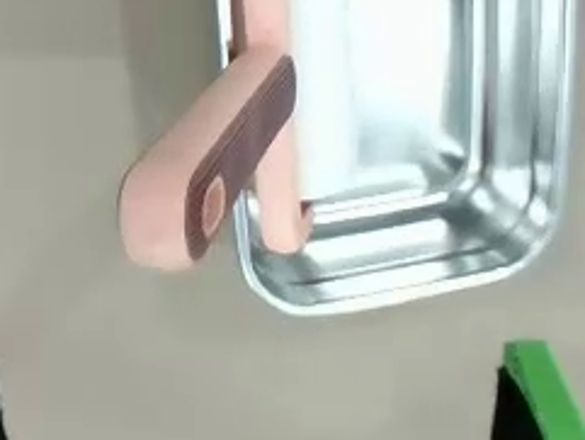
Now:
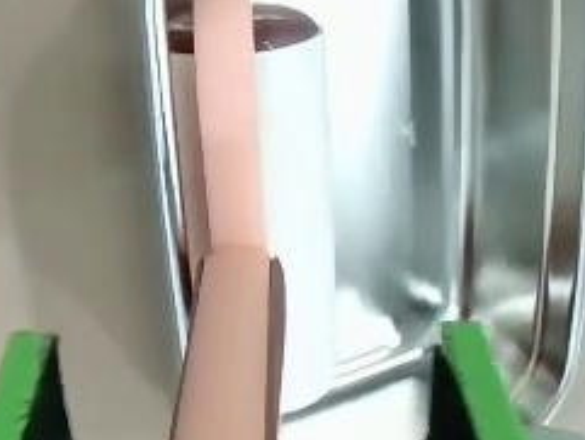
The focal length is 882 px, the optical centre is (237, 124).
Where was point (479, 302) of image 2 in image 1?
[493, 160]
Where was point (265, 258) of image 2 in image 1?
[280, 53]
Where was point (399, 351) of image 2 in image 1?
[427, 193]
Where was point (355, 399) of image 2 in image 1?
[383, 224]
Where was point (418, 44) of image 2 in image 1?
out of view
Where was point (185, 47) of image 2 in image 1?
out of view
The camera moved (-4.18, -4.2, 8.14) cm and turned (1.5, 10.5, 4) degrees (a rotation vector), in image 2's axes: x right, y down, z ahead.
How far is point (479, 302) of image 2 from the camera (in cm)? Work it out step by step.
Same point in image 1: (493, 160)
Lens distortion: too large to triangulate
Estimated depth ≈ 29.1 cm
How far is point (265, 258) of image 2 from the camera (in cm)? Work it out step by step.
Same point in image 1: (280, 53)
Lens distortion: small
With the camera's turn undone = (280, 53) rotated by (-1.5, -10.5, -4) degrees = (113, 79)
Disparity in y = 79 - 258 = -179 px
Pixels from centre = 79 - 124 = -45 px
Depth = (focal length * move down - pixels from centre * move ahead) / disparity = (882 * (-4.2) - (-45) * 8.14) / (-179) = (-3704.4 - (-366.3)) / (-179) = -3338.1 / (-179) = 18.6 cm
